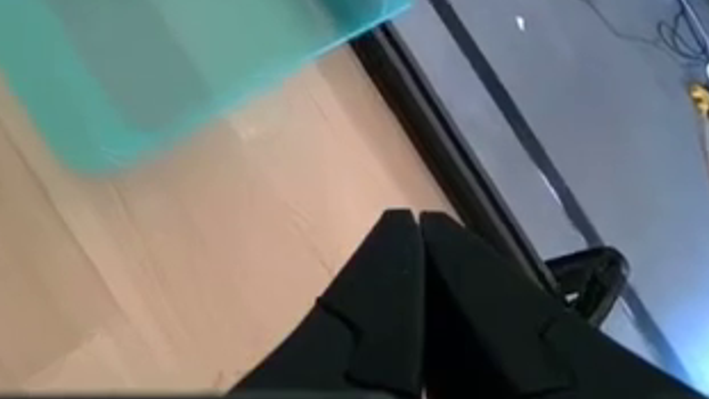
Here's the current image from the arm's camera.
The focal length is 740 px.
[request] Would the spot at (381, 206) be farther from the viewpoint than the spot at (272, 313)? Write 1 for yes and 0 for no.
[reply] 1
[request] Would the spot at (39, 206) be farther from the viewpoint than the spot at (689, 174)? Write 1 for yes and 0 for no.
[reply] 0
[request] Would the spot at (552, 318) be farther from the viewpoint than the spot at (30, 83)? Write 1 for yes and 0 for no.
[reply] 0
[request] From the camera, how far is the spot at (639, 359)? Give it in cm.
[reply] 7
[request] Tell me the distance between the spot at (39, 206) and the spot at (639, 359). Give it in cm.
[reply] 27
